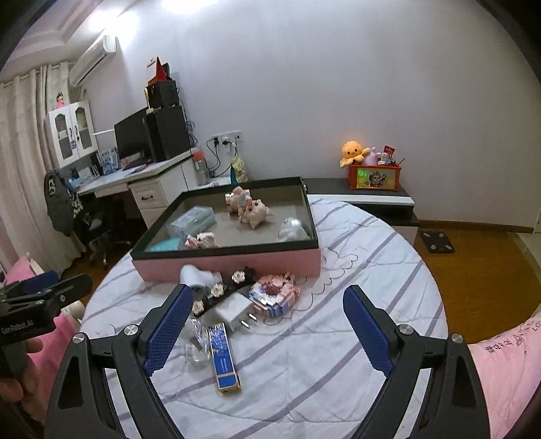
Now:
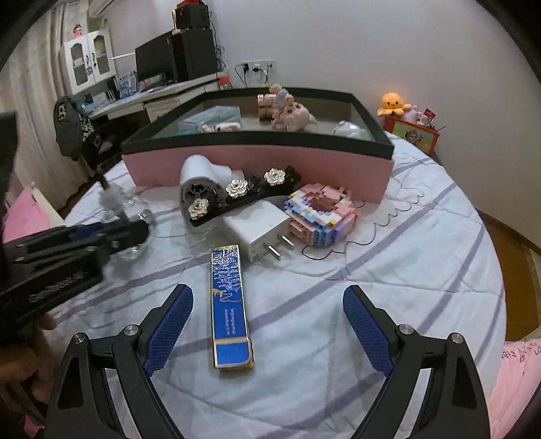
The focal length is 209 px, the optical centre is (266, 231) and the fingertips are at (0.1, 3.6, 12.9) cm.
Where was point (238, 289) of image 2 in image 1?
[226, 348]
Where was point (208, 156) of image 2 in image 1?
[196, 264]
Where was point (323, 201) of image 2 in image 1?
[273, 287]
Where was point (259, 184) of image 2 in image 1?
[230, 283]
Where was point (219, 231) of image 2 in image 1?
[212, 318]
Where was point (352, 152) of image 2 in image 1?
[290, 250]
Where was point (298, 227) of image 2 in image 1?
[258, 307]
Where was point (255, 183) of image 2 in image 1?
[228, 284]
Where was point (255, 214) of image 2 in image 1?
[231, 303]
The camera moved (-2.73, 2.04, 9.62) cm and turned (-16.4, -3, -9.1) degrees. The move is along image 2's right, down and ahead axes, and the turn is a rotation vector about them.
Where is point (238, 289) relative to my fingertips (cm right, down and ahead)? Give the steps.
Match in image 1: (226, 348)
Lens distortion: too large to triangulate
Depth ≈ 11.7 cm
Right of the camera ≈ -1.6 cm
Down from the camera ≈ 3.4 cm
Offset = (right, down, depth) − fingertips = (-1.6, 3.4, 11.7) − (0.1, 3.6, 12.9) = (-1.7, -0.2, -1.2) cm
Between the fingers? yes
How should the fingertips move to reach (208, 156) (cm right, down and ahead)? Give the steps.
Match in image 1: (196, 264)
Lens distortion: too large to triangulate
Depth ≈ 17.7 cm
Right of the camera ≈ -5.3 cm
Down from the camera ≈ -6.9 cm
Offset = (right, down, depth) − fingertips = (-5.3, -6.9, 17.7) − (0.1, 3.6, 12.9) = (-5.4, -10.5, 4.8) cm
Between the fingers? no
